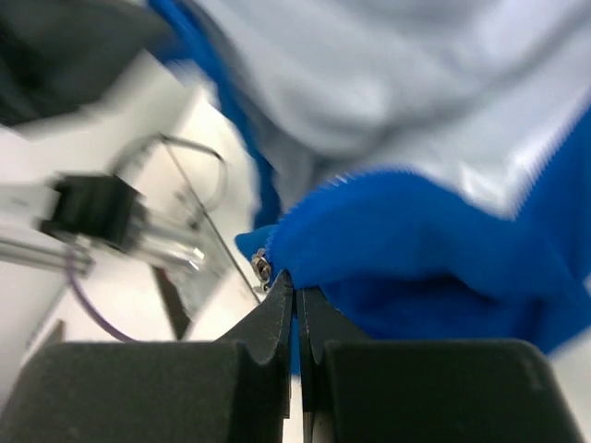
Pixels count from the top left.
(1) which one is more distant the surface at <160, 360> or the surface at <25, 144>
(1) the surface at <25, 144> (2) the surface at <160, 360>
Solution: 1
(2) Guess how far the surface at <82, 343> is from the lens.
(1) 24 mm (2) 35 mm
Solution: 2
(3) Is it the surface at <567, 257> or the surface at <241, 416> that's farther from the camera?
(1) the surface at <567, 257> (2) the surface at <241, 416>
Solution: 1
